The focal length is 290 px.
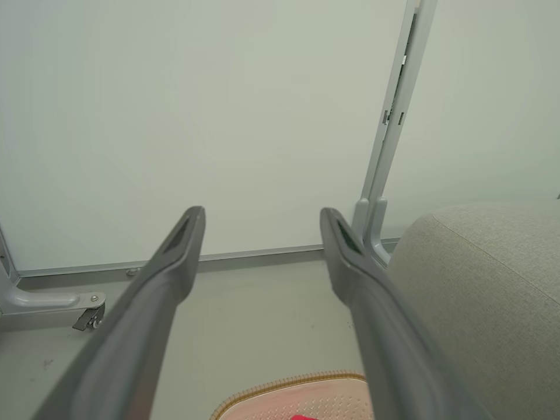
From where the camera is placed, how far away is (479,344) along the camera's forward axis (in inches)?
18.63

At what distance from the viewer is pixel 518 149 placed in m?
0.972

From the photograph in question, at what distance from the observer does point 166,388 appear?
0.525 meters

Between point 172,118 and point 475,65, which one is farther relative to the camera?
point 475,65

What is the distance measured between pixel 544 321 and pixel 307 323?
1.448 feet

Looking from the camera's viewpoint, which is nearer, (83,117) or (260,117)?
(83,117)

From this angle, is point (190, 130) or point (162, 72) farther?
point (190, 130)

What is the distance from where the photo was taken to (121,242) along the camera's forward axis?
678 mm

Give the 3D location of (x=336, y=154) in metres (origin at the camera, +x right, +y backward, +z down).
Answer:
(0.148, -0.769, -0.146)

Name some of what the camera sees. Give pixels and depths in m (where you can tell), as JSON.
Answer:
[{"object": "clothing", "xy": [303, 417]}, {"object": "seat", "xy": [522, 280], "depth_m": 0.446}]

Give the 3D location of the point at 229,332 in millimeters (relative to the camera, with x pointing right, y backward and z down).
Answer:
(-116, -659, 282)

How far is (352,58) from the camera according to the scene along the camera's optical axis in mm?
664

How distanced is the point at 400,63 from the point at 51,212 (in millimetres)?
892

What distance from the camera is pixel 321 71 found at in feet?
2.142

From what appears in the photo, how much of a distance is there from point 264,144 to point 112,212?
0.394 meters

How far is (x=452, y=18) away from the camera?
691mm

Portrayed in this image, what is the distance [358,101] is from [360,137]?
0.096m

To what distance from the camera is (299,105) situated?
674 mm
